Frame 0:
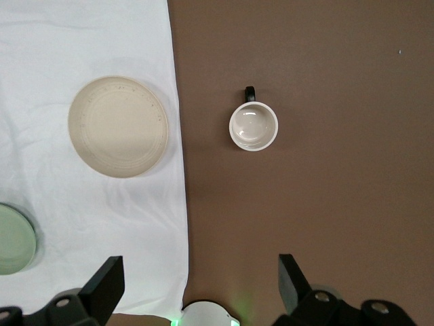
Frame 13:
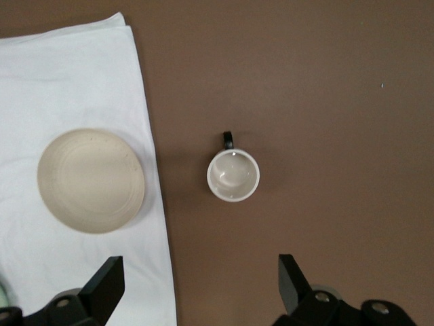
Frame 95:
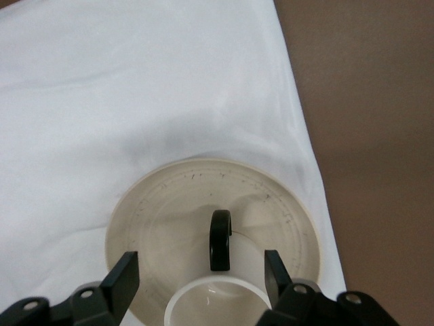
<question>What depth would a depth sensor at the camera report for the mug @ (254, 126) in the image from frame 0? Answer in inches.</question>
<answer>About 23.3 in.</answer>
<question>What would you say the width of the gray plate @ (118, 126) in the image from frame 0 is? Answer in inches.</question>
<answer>About 9.1 in.</answer>
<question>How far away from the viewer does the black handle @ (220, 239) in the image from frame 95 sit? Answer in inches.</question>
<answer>About 8.7 in.</answer>
